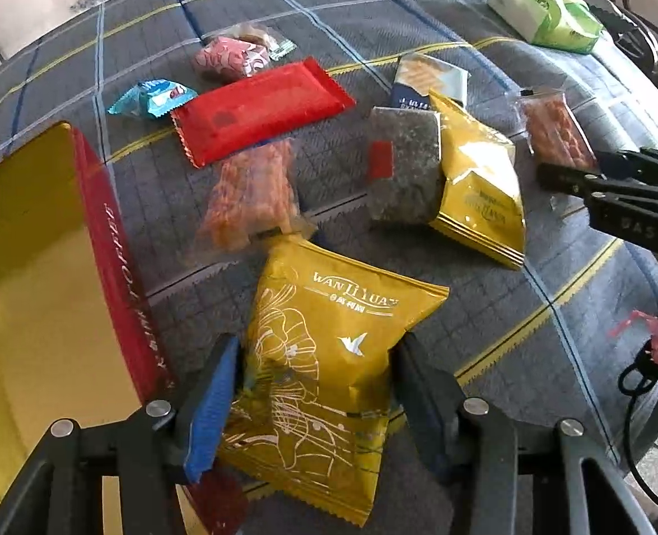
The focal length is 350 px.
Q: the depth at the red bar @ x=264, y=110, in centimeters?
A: 19.7 cm
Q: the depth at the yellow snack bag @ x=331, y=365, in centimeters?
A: 10.5 cm
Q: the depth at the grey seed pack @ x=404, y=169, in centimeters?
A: 15.9 cm
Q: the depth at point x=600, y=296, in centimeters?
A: 17.6 cm
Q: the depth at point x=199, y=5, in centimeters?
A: 27.4 cm
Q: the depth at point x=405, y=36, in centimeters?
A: 25.8 cm
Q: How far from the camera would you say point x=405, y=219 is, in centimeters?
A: 16.1 cm
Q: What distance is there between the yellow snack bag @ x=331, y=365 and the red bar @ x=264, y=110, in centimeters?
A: 16.3 cm
